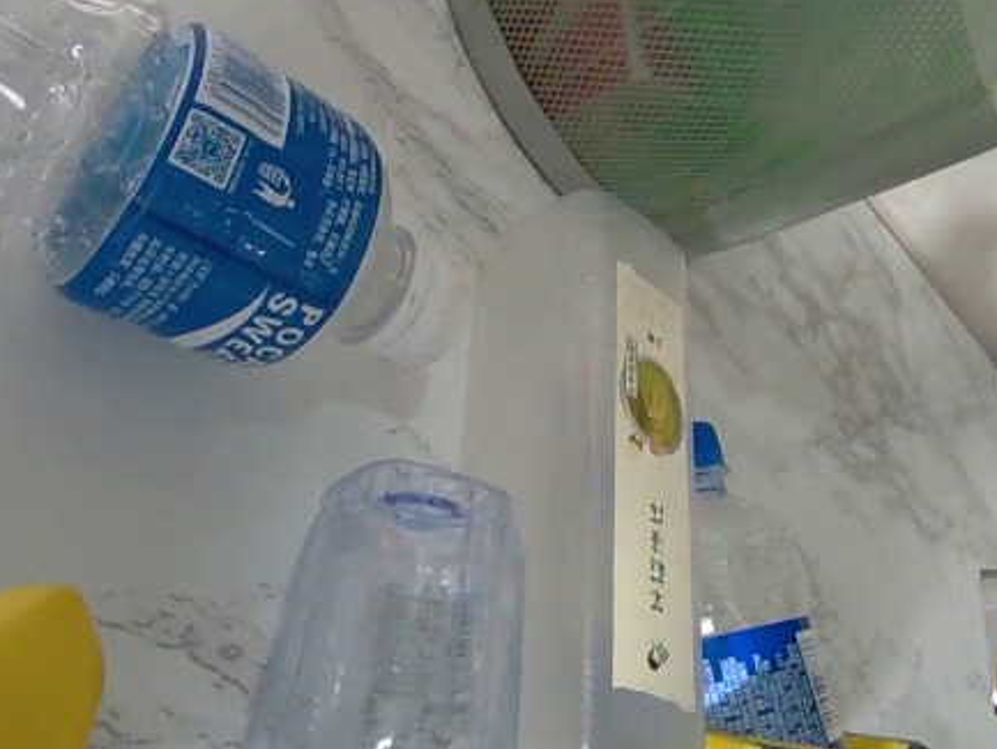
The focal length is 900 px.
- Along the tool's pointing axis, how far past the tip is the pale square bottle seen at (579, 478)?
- 12.3 centimetres
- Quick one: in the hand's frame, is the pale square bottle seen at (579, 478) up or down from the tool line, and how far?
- 7.2 centimetres down
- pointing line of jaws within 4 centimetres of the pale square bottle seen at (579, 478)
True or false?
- False
